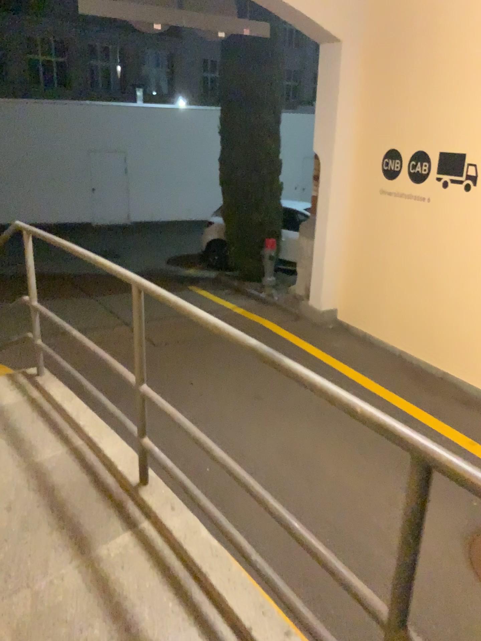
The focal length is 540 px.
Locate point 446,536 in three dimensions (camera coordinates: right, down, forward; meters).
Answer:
(1.34, 1.44, 3.49)

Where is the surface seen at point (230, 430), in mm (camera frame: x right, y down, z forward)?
(-76, 989, 4539)

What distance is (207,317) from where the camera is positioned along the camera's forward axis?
159 centimetres

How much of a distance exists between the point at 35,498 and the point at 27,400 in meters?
0.90

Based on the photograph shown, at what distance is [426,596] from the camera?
302 centimetres

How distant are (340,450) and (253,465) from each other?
27.5 inches

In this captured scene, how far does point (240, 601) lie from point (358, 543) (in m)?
1.68

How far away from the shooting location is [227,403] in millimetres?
4918

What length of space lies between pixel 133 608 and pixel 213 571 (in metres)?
0.30

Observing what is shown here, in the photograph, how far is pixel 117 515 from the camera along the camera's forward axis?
84.6 inches

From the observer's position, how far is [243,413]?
4.76m

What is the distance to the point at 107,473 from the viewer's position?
2.40m

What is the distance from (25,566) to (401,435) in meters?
1.52

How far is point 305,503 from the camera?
363 centimetres

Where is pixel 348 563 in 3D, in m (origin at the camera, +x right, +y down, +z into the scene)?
(0.61, 1.41, 3.04)

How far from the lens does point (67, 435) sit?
2684 millimetres

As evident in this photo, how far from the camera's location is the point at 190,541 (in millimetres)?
2037
